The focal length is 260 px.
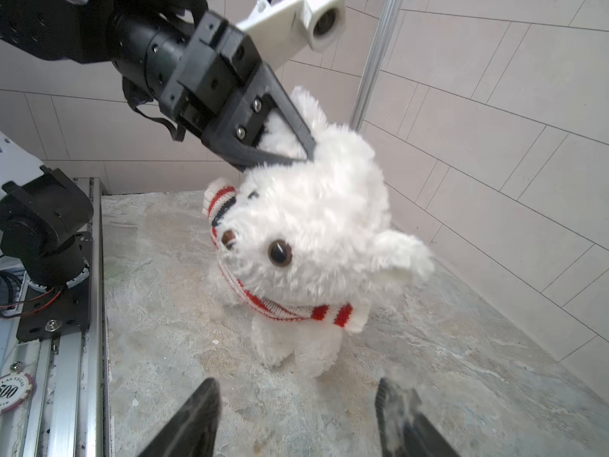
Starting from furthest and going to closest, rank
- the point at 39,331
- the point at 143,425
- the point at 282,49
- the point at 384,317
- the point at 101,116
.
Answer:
1. the point at 101,116
2. the point at 384,317
3. the point at 39,331
4. the point at 143,425
5. the point at 282,49

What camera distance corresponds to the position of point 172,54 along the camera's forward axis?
0.19m

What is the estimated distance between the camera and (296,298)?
157 millimetres

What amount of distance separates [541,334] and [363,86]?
74.2 cm

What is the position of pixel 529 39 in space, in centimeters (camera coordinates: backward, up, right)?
(-53.3, 33.1, 42.3)

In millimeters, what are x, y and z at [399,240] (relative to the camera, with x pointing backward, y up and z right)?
(-145, -7, 52)

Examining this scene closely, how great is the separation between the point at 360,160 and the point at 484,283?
62.1 cm

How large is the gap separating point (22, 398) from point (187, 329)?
0.573 feet

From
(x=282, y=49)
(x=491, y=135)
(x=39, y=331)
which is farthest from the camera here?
(x=491, y=135)

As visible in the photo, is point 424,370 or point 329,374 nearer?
point 329,374

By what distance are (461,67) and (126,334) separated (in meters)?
0.82

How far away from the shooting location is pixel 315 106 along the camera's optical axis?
7.46 inches

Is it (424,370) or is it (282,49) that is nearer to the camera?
(282,49)

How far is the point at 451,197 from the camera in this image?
2.187ft

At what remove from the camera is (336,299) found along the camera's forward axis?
0.16m

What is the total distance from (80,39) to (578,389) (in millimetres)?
804

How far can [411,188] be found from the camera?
75.4 cm

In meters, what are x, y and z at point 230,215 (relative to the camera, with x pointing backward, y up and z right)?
(-0.158, 0.007, -0.047)

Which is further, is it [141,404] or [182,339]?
[182,339]

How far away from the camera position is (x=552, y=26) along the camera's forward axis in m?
0.51

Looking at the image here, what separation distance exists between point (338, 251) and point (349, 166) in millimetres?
50

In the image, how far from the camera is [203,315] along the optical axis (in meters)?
0.39

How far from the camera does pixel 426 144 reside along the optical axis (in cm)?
71.0
